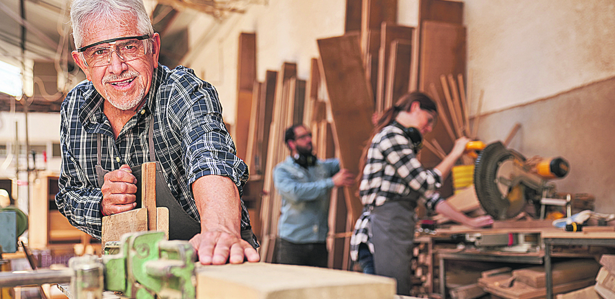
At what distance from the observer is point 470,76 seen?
416cm

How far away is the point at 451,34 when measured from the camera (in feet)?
13.6

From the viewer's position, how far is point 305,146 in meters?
4.20

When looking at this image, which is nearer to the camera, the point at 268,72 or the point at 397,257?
the point at 397,257

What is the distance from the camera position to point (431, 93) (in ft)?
13.3

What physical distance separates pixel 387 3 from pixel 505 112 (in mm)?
1642

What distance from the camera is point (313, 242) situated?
13.1 feet

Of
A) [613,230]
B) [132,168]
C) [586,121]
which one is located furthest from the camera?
[586,121]

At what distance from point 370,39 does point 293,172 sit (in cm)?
145

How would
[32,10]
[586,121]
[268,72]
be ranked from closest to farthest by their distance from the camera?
[586,121], [268,72], [32,10]

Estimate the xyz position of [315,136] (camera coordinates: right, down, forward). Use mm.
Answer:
(79, -130, 5180)

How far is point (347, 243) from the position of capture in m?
4.58

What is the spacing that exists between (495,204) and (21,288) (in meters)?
3.90

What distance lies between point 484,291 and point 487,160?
31.8 inches

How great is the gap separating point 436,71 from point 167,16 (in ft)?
28.7

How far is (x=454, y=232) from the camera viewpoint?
317 cm

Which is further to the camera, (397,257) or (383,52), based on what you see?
(383,52)

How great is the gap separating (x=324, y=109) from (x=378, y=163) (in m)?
2.69

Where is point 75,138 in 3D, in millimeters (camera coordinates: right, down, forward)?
(-678, -32, 1535)

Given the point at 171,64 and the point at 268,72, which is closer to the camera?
the point at 268,72

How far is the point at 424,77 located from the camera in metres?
4.07

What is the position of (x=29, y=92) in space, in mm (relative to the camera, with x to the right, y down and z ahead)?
(-7540, -1559, 14266)

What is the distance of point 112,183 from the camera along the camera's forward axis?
3.88ft
